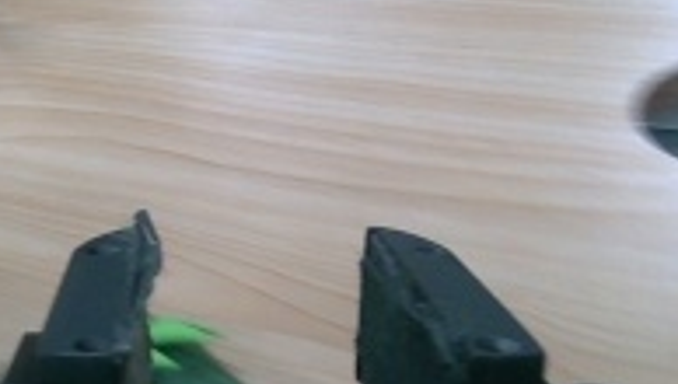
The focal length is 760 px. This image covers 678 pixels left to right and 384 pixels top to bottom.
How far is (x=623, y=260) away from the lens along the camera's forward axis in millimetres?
223

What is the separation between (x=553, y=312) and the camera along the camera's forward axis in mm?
214

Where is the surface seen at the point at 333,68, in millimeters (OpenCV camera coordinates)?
(-3, -47, 301)

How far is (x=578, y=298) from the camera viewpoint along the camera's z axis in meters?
0.22

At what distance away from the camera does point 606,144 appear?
254 millimetres

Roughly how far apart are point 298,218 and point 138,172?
0.07 m

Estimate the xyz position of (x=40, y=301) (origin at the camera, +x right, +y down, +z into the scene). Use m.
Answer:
(-0.099, 0.036, 0.238)

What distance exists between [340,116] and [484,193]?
62 millimetres

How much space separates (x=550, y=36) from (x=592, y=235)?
9.3cm

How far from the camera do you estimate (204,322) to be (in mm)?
224

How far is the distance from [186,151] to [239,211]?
4.0cm

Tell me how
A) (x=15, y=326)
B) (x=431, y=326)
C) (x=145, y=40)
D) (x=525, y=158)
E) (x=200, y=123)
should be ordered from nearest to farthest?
(x=431, y=326) → (x=15, y=326) → (x=525, y=158) → (x=200, y=123) → (x=145, y=40)

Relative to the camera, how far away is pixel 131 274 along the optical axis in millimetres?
85

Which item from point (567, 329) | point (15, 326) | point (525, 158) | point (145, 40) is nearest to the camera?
point (567, 329)

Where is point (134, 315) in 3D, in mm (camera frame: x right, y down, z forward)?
(-21, 13, 77)

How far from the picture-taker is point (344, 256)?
0.24m

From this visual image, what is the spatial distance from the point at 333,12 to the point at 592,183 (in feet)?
0.44

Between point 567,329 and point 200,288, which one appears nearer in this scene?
point 567,329

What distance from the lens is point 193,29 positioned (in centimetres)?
33.5

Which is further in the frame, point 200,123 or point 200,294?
point 200,123

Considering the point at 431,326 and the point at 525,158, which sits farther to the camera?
the point at 525,158

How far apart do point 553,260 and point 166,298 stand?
114 millimetres

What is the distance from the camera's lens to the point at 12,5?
14.85 inches
